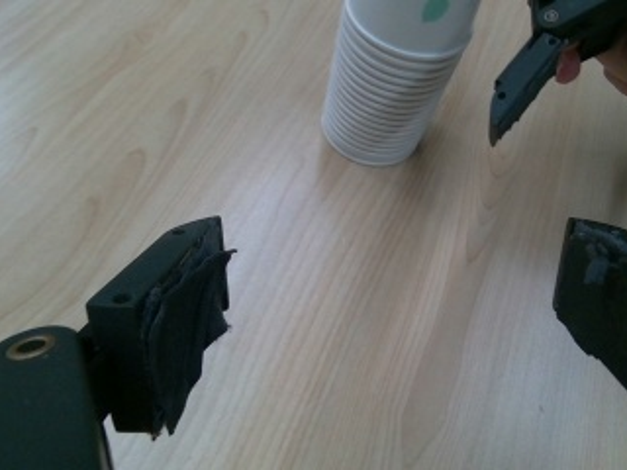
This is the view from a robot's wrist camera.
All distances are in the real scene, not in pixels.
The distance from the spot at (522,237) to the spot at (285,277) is 16.3 centimeters.
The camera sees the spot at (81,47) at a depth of 31.6 centimeters.
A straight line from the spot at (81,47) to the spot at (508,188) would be 32.3 centimeters long.
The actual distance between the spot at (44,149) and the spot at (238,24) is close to 17.3 centimeters.
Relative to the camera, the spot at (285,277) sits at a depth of 25.1 centimeters.
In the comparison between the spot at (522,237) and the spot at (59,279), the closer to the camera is the spot at (59,279).
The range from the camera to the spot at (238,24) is 34.7 centimeters.
